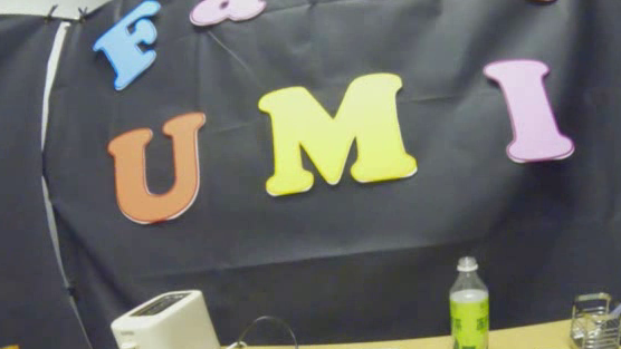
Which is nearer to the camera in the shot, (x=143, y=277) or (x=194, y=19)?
(x=143, y=277)

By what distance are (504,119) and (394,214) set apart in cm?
37.2

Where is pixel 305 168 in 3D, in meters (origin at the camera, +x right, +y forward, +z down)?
(-0.012, 0.864, -0.016)

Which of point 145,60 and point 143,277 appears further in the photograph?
point 145,60

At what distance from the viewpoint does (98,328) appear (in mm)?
840

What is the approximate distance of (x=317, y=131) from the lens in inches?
34.45

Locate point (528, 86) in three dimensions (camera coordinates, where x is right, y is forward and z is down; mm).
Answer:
(509, 747, -284)

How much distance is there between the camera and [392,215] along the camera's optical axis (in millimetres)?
790

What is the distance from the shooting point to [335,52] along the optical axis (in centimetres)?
89.3

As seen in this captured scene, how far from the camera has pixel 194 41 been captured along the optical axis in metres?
0.943

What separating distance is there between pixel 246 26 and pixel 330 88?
346 mm

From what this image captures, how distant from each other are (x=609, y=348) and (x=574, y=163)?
509mm

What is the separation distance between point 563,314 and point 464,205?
41.0 cm

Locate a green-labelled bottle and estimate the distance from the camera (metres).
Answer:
(468, 316), 0.455 metres

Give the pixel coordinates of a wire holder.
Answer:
(595, 328)

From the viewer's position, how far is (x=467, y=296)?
46.4cm

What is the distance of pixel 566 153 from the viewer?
699 mm

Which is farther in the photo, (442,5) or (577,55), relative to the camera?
(442,5)

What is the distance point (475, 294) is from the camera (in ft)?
1.511
